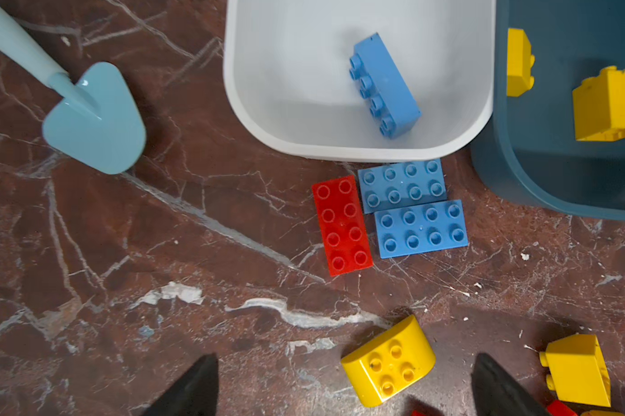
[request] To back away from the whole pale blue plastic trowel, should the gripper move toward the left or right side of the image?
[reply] Right.
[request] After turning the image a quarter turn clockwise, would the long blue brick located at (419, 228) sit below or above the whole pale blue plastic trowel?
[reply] Below.
